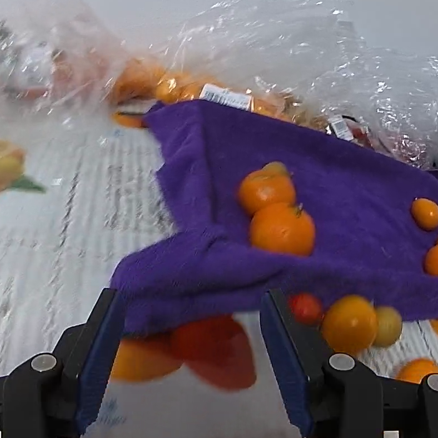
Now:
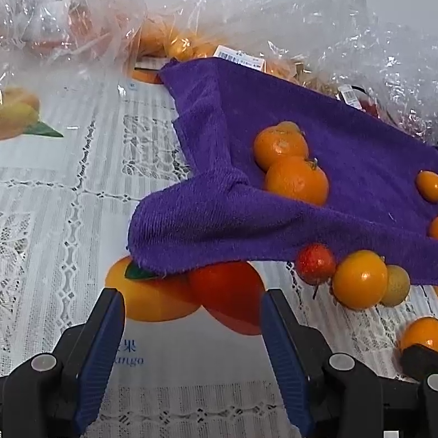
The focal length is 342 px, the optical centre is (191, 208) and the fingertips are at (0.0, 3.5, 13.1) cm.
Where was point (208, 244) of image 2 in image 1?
[191, 300]
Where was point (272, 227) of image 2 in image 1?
[254, 281]
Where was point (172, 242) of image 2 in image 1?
[154, 300]
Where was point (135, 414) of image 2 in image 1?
out of view
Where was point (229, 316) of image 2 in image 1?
[213, 373]
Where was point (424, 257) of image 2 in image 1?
[417, 294]
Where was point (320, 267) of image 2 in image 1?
[306, 316]
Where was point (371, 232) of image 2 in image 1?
[358, 279]
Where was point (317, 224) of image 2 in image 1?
[301, 274]
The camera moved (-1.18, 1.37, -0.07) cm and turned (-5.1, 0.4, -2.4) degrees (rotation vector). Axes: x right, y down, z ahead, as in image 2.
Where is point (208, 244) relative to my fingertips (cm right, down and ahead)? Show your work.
In image 1: (191, 300)
Lens distortion: too large to triangulate
Estimated depth ~ 17.1 cm
Right of the camera = (x - centre x) * depth / focal length = (208 - 191) * 17.1 / 342 = 0.9 cm
Down from the camera = (y - centre y) * depth / focal length = (244 - 208) * 17.1 / 342 = 1.8 cm
From the fingertips = (right, down, depth) - fingertips = (0.9, 1.8, 17.1) - (0.0, 3.5, 13.1) = (0.9, -1.7, 4.0) cm
Would closing now pinch that exact spot? no
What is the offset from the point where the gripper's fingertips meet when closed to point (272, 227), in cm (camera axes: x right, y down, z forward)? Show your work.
In image 1: (254, 281)
Lens distortion: too large to triangulate
Estimated depth ~ 17.3 cm
Right of the camera = (x - centre x) * depth / focal length = (272 - 191) * 17.3 / 342 = 4.1 cm
Down from the camera = (y - centre y) * depth / focal length = (227 - 208) * 17.3 / 342 = 1.0 cm
From the fingertips = (right, down, depth) - fingertips = (4.1, 1.0, 17.3) - (0.0, 3.5, 13.1) = (4.1, -2.5, 4.2) cm
Would closing now pinch that exact spot? no
